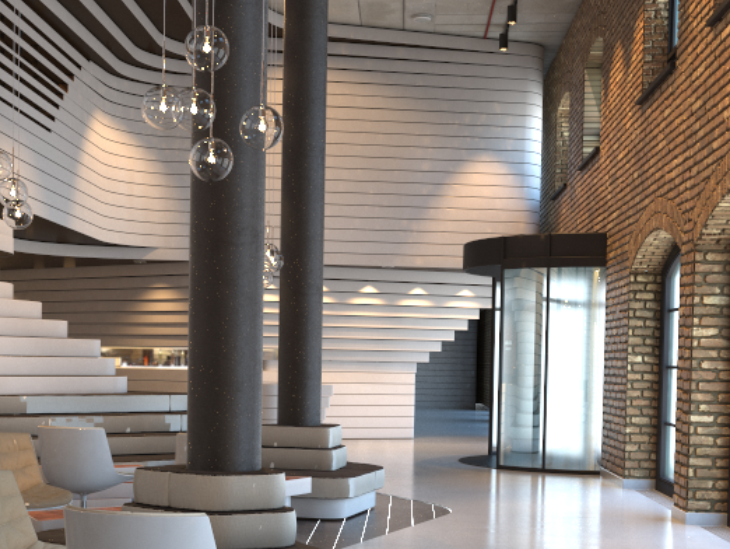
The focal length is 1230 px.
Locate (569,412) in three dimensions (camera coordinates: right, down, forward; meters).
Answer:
(2.37, 1.60, 14.34)

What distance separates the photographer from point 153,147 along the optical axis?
1818 cm

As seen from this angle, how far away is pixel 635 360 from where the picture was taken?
12807 millimetres

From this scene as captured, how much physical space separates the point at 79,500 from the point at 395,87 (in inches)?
423

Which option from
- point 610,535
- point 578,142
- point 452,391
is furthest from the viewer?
point 452,391

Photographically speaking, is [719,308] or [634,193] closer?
[719,308]

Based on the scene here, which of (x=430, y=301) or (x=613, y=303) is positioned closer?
(x=613, y=303)

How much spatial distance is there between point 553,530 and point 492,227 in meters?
10.1

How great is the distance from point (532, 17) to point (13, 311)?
9.46 meters

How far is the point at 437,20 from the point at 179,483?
13363 mm

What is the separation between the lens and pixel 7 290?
39.2ft

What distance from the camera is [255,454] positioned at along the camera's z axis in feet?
19.8

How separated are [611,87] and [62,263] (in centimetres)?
906

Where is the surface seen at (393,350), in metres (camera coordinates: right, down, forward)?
(0.48, 1.29, 20.78)

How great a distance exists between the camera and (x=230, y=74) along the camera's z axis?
6071mm

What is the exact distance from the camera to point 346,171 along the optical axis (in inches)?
737

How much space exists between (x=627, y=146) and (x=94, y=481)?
720 cm

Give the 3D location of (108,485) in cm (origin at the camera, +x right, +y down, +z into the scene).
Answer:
(-187, 153, 881)

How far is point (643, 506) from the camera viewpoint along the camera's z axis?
1112 cm

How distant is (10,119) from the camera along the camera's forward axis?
13.3 m

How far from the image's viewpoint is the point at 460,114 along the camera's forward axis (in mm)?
19111

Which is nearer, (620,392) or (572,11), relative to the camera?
(620,392)

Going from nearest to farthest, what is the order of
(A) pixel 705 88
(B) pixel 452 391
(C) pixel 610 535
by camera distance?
(C) pixel 610 535 → (A) pixel 705 88 → (B) pixel 452 391
